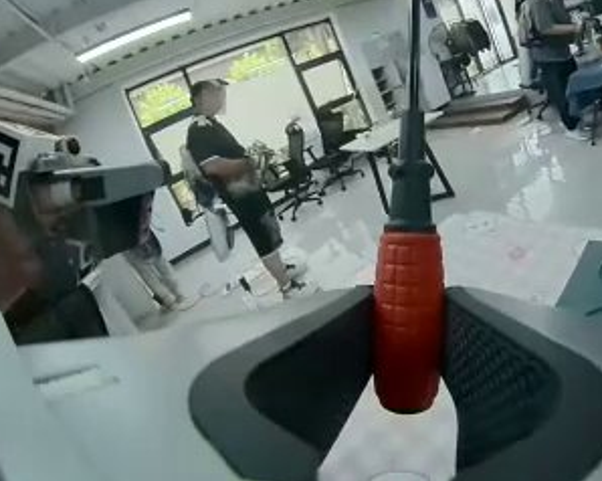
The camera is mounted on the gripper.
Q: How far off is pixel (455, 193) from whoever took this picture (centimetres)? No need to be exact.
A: ~244 centimetres
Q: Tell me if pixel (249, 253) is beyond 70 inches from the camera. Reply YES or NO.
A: YES
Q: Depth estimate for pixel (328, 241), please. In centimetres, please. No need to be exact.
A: ~310 centimetres
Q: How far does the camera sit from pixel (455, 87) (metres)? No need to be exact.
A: ~4.32 metres
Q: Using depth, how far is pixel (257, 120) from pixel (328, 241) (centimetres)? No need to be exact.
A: ~266 centimetres
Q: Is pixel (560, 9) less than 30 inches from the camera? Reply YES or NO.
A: NO
